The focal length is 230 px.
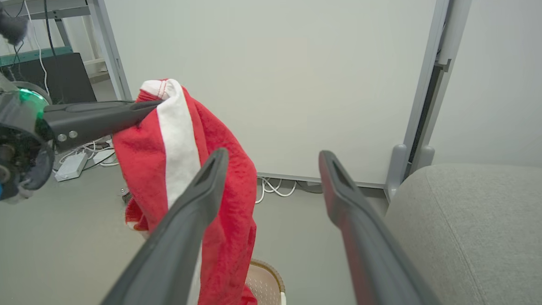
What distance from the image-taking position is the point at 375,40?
575mm

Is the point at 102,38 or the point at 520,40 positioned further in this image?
the point at 102,38

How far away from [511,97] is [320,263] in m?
0.68

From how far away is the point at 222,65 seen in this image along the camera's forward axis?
27.61 inches

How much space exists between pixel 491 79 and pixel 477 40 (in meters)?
0.11

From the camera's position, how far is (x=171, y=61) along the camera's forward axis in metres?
0.73

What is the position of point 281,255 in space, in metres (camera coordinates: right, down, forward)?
(0.028, 0.294, 0.662)

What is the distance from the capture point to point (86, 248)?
71.0 centimetres

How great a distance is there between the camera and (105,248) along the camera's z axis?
2.324ft

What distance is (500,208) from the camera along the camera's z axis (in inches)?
11.92

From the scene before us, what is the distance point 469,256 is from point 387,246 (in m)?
0.31

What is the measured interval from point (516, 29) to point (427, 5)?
0.21 meters

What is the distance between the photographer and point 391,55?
1.916ft

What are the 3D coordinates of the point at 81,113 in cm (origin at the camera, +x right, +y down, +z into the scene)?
(-12.4, -2.5, 14.7)

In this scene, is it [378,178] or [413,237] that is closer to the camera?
[413,237]

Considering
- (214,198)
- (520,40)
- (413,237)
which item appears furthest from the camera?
(520,40)

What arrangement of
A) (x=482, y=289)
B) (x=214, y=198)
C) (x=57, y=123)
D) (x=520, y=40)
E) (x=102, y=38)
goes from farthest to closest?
1. (x=102, y=38)
2. (x=520, y=40)
3. (x=482, y=289)
4. (x=57, y=123)
5. (x=214, y=198)

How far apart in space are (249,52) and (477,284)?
26.67 inches

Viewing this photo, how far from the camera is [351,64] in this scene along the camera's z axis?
618 millimetres

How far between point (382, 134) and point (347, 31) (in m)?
0.32

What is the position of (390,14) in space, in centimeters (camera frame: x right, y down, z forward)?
(29.5, -34.2, 53.8)

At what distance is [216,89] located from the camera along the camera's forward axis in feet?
2.45

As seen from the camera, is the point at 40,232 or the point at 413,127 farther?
the point at 40,232
